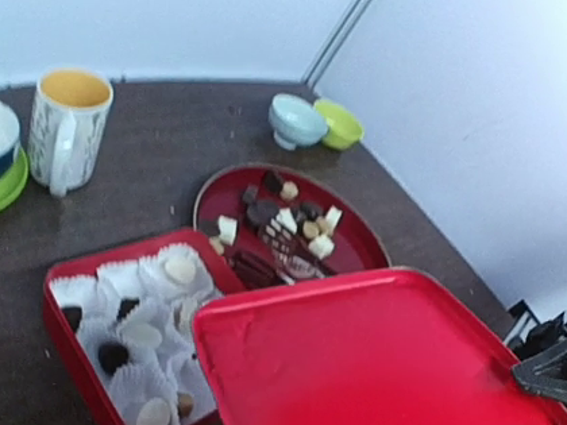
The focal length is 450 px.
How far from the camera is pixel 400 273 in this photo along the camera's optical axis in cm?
32.4

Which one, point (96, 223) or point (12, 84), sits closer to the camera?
point (96, 223)

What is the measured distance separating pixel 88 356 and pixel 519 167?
2.587 feet

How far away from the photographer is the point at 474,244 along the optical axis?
88.4cm

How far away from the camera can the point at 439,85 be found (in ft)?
2.896

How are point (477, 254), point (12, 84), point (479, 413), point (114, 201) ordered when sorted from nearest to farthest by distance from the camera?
point (479, 413) < point (114, 201) < point (12, 84) < point (477, 254)

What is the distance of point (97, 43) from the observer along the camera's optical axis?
66.8cm

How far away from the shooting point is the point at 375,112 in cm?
100.5

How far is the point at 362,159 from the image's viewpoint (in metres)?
0.910

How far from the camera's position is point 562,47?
0.689 metres

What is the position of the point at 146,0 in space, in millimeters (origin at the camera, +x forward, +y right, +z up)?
(663, -225, 343)

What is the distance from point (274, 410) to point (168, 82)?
68.1cm

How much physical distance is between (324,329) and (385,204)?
1.943 feet

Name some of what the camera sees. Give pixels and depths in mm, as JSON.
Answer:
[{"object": "open red tin", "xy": [57, 317], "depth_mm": 347}]

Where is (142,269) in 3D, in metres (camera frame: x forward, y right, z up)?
(0.457, -0.148, -0.057)

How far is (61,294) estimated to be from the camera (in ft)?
1.283

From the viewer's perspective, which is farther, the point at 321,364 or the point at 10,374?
the point at 10,374

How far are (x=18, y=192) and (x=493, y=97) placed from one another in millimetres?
813
